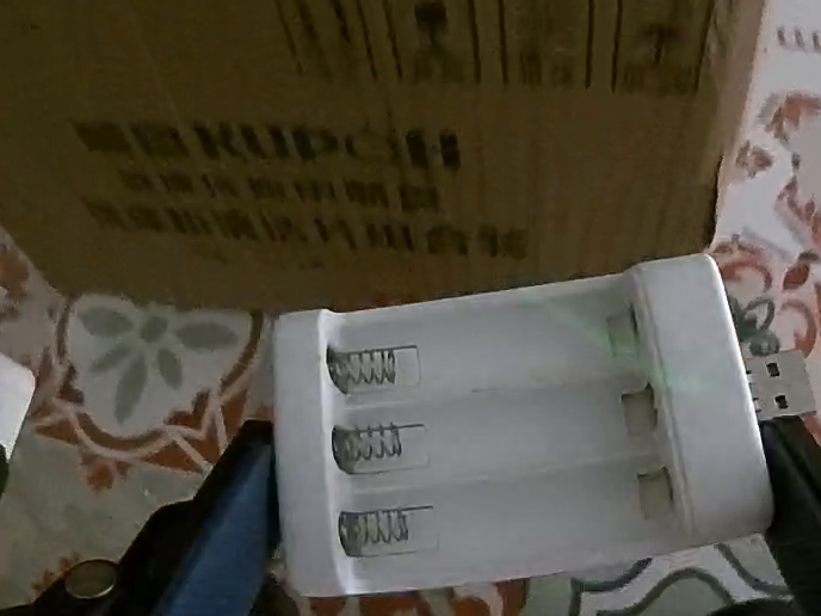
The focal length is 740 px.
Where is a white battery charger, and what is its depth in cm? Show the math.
Pixel: (578, 423)
Edges: (494, 292), (535, 575)
Size in pixels = √((535 - 494)² + (575 - 292)²) = 286 px
Actual size ≈ 4.5 cm
Distance from the camera = focal length × actual size / size in pixels = 740 × 4.5 / 286 = 11.6 cm
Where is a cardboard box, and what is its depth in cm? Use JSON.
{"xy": [359, 13], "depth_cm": 13.0}
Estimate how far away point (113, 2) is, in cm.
13.0
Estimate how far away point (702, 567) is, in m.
0.18
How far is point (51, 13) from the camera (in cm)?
13.3
